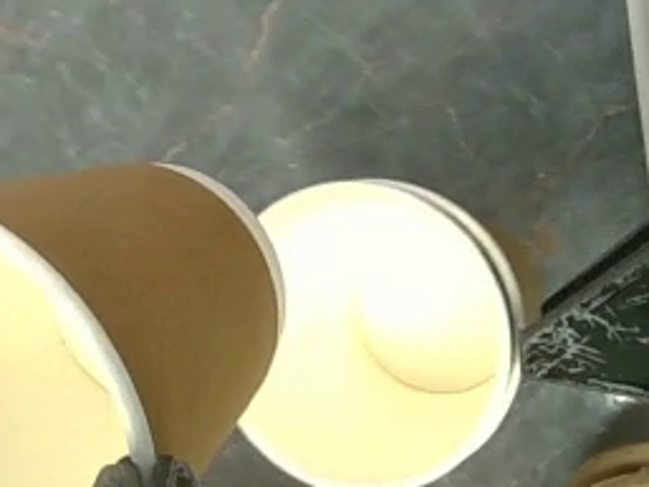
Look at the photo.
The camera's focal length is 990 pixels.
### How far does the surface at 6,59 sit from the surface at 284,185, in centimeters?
about 15.2 cm

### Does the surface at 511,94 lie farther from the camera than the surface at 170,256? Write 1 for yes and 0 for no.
1

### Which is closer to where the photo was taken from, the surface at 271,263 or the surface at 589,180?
the surface at 271,263

